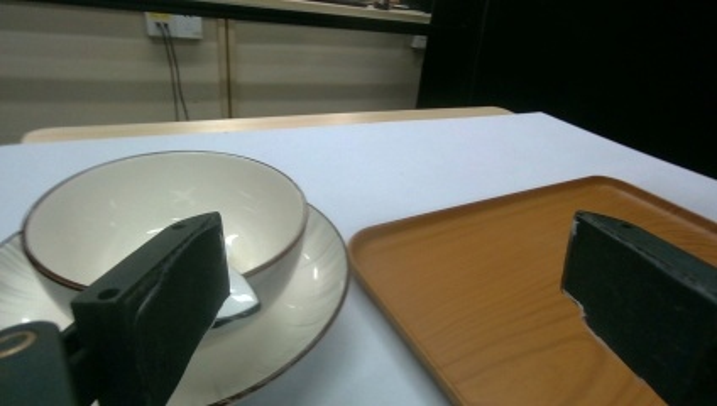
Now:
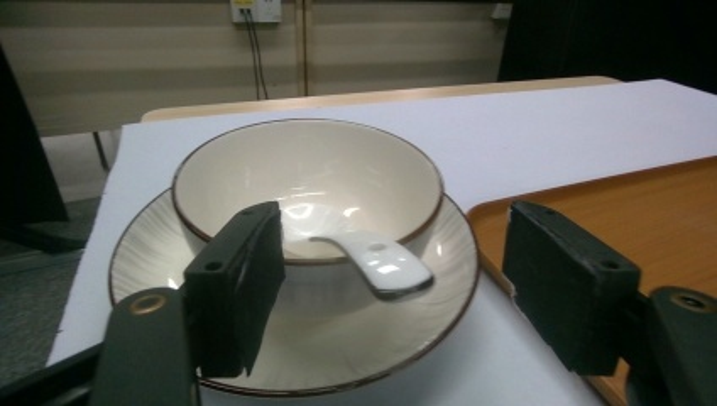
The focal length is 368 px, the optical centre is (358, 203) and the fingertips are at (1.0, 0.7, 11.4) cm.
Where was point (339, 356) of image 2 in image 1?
[209, 380]
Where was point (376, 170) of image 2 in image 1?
[254, 198]
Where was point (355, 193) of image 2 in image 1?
[235, 220]
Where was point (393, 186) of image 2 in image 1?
[269, 214]
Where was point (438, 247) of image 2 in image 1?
[315, 272]
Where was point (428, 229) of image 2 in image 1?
[289, 255]
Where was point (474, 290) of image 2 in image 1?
[338, 310]
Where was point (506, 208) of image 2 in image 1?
[391, 231]
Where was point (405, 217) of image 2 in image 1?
[273, 243]
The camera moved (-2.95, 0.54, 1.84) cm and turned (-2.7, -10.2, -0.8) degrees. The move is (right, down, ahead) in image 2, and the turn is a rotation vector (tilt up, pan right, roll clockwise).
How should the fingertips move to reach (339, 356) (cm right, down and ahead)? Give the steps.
Match in image 1: (209, 380)
Lens distortion: small
Without the rotation = (209, 380) rotated by (2.7, 10.2, 0.8) degrees = (281, 349)
Parallax in x = 281 - 339 = -58 px
Pixels from centre = 281 - 358 = -77 px
Depth = (focal length * move right - pixels from centre * move ahead) / parallax = (368 * (-2.95) - (-77) * 1.84) / (-58) = (-1085.6 - (-141.68)) / (-58) = -943.92 / (-58) = 16.3 cm
Right of the camera = (x - centre x) * depth / focal length = (339 - 358) * 16.3 / 368 = -0.8 cm
Down from the camera = (y - centre y) * depth / focal length = (356 - 203) * 16.3 / 368 = 6.8 cm
From the fingertips = (right, down, depth) - fingertips = (-0.8, 6.8, 16.3) - (1.0, 0.7, 11.4) = (-1.8, 6.1, 4.9) cm
Between the fingers? no
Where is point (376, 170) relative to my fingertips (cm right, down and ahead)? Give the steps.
Match in image 1: (254, 198)
Lens distortion: small
Without the rotation = (254, 198) rotated by (2.7, 10.2, 0.8) degrees = (322, 180)
Parallax in x = 322 - 376 = -54 px
Pixels from centre = 322 - 358 = -36 px
Depth = (focal length * move right - pixels from centre * move ahead) / parallax = (368 * (-2.95) - (-36) * 1.84) / (-54) = (-1085.6 - (-66.24)) / (-54) = -1019.36 / (-54) = 18.9 cm
Right of the camera = (x - centre x) * depth / focal length = (376 - 358) * 18.9 / 368 = 0.9 cm
Down from the camera = (y - centre y) * depth / focal length = (170 - 203) * 18.9 / 368 = -1.7 cm
From the fingertips = (right, down, depth) - fingertips = (0.9, -1.7, 18.9) - (1.0, 0.7, 11.4) = (-0.1, -2.4, 7.5) cm
Between the fingers? no
